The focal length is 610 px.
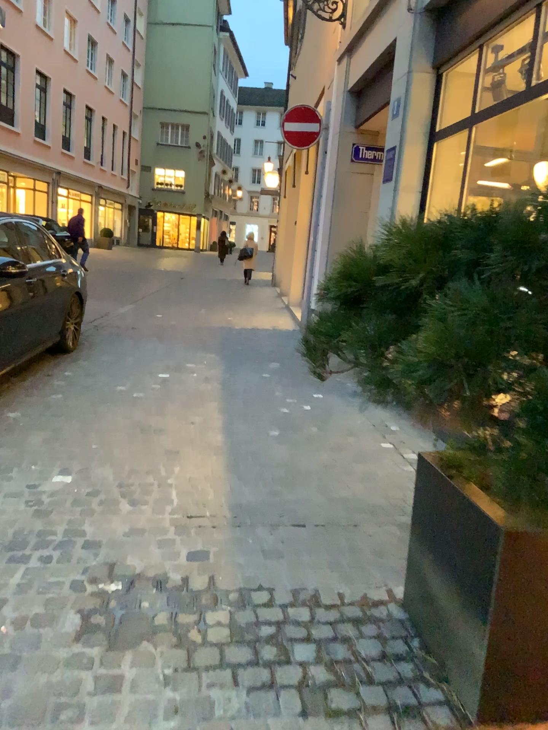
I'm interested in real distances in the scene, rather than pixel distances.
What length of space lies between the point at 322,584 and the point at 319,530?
0.45m

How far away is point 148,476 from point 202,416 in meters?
1.18

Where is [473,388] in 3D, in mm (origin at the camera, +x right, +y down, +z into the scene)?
(461, 71, 1390)

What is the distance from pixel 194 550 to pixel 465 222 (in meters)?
1.69

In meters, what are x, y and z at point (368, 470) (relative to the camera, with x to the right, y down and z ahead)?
(0.56, 0.66, 3.53)

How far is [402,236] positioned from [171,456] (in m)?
2.29

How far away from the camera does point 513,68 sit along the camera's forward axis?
3.80m

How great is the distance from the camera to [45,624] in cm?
198

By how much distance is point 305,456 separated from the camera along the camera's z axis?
12.2ft

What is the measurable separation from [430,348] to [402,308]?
278 millimetres

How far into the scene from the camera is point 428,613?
201cm

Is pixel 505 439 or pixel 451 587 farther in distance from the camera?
pixel 451 587

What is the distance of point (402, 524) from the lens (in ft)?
9.30

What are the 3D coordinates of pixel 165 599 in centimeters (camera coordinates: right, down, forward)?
(-38, 87, 217)

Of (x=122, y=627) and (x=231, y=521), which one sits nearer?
(x=122, y=627)

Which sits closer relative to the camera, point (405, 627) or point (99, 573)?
point (405, 627)

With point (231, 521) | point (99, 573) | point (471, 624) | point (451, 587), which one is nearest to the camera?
point (471, 624)

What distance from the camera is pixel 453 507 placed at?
1.79 meters

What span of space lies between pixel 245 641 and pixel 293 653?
164mm

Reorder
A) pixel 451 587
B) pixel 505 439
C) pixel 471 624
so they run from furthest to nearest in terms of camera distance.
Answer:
pixel 451 587 → pixel 471 624 → pixel 505 439

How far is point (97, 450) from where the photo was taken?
3.61 m

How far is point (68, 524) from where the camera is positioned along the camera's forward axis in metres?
2.67

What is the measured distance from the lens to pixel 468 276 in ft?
5.16
